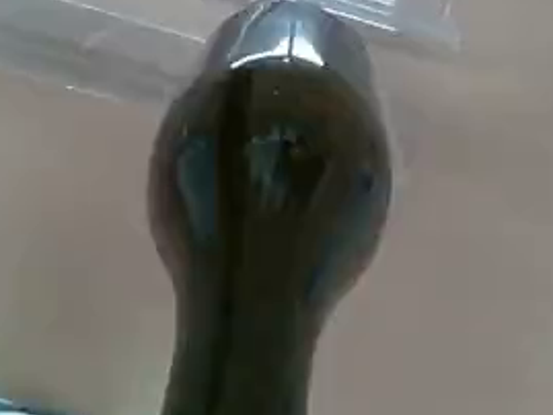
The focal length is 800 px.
> Checking: how far is point <95, 370> from my camera right now? Give it in centimeters.
approximately 64.2 centimetres
> Depth to point <399, 397>, please. Give it in centimeters.
approximately 64.0 centimetres
> is point <23, 192> closer than 90 centimetres to the camera
Return a boolean.
true
> In the actual world, point <512, 27> is how far from point <23, 192>? Give it in centimeters.
approximately 36.1 centimetres
